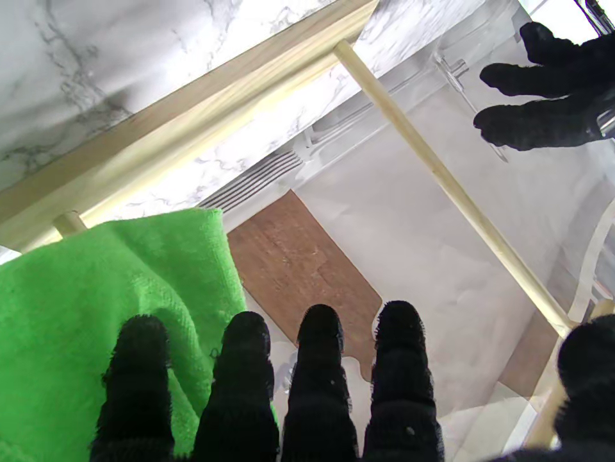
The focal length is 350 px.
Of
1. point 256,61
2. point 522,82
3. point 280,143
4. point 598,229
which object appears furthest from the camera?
point 598,229

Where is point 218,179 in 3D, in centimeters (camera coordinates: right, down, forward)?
(-11.5, -6.6, 45.9)

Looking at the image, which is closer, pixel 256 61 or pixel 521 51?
pixel 256 61

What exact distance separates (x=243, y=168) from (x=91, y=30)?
34.6 centimetres

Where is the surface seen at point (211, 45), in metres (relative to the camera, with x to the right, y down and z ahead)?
(-0.058, -0.112, 0.213)

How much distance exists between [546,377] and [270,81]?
68.6 centimetres

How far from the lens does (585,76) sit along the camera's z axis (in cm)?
24.9

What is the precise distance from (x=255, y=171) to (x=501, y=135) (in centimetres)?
36.3

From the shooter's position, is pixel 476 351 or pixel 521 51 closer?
pixel 476 351

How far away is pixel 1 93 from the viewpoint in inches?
5.49

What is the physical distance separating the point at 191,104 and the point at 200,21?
1.99 inches

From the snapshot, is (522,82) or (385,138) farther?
(385,138)

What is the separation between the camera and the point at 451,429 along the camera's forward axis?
0.517 meters

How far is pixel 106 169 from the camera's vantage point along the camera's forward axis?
0.696 ft

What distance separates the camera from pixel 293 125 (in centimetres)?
50.0

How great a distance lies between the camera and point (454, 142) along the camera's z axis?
75.9cm

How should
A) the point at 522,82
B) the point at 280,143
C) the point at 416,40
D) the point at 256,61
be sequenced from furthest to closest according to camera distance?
the point at 416,40 → the point at 280,143 → the point at 522,82 → the point at 256,61

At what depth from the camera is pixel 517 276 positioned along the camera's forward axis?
319 millimetres

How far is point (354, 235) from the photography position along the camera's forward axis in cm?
58.0

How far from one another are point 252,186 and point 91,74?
1.222 feet

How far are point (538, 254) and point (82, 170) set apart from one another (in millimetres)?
819

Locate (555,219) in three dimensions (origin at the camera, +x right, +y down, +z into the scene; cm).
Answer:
(57.0, -2.6, 79.3)

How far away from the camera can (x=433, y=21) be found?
58.7cm
